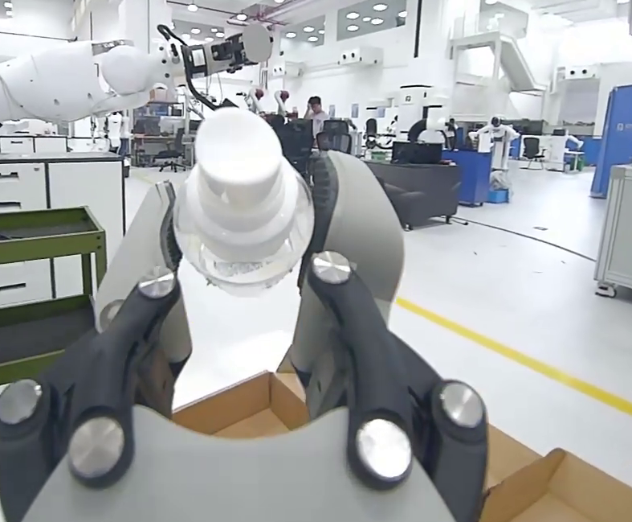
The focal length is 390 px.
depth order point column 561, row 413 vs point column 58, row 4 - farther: Point column 58, row 4.
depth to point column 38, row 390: 0.2 ft.
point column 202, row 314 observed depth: 7.0 ft.
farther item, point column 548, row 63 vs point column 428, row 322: Point column 548, row 63.
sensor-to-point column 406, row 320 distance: 7.2 ft.
